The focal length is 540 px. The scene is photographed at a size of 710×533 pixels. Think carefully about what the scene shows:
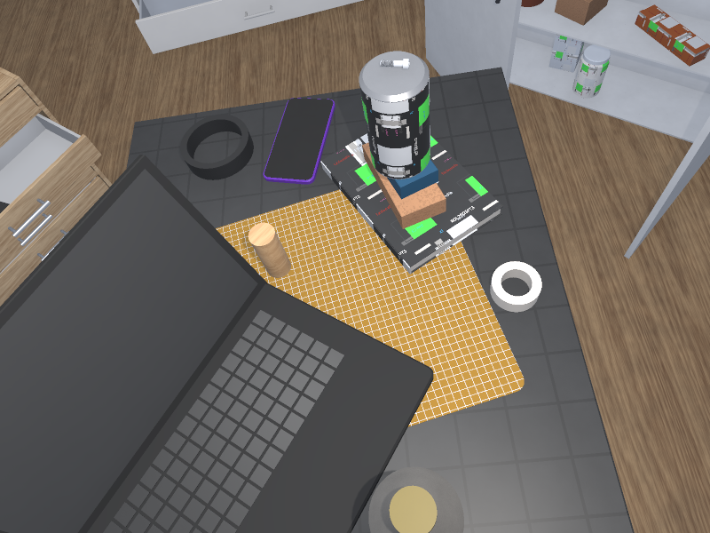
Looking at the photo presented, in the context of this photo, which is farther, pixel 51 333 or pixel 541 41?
pixel 541 41

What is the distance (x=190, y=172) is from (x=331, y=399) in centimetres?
37.8

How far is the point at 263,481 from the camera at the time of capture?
1.676 feet

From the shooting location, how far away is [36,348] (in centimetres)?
44.4

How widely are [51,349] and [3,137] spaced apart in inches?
46.42

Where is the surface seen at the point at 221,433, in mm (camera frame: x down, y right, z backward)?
(167, -134, -538)

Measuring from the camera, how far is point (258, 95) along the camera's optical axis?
6.135ft

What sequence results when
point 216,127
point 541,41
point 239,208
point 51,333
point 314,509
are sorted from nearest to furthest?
1. point 51,333
2. point 314,509
3. point 239,208
4. point 216,127
5. point 541,41

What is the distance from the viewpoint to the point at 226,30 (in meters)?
2.009

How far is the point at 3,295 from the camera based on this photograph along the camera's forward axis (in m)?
1.558

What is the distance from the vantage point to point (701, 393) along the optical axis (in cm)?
121.8

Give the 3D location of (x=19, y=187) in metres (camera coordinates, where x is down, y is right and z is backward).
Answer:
(-0.206, -0.880, -1.410)

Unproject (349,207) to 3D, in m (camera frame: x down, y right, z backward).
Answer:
(-0.073, -0.007, -0.665)

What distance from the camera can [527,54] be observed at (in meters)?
1.786

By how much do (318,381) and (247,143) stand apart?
33.8cm

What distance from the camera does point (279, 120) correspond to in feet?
2.473

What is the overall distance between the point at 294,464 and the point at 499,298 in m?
0.266

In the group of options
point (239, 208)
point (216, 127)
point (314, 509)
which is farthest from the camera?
point (216, 127)

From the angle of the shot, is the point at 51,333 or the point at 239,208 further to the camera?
the point at 239,208

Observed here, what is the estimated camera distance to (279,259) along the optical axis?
1.971 ft

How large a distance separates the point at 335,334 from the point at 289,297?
0.070 m

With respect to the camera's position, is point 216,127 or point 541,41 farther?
point 541,41

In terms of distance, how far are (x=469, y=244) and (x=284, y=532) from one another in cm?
35.6
